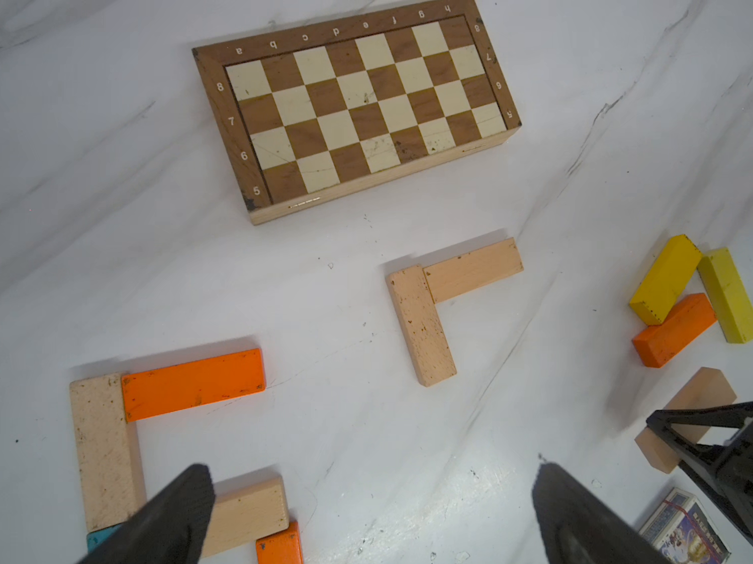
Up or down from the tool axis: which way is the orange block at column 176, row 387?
Go down.

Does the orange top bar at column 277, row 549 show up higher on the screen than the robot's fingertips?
No.

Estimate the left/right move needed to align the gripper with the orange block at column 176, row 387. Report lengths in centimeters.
Something like 14 cm left.

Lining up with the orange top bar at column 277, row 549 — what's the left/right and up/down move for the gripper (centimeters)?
Roughly 7 cm left and 16 cm down.

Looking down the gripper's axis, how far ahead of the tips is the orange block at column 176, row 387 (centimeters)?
Approximately 12 cm.

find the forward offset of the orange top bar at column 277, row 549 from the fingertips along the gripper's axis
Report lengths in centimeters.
Looks like 7 cm.

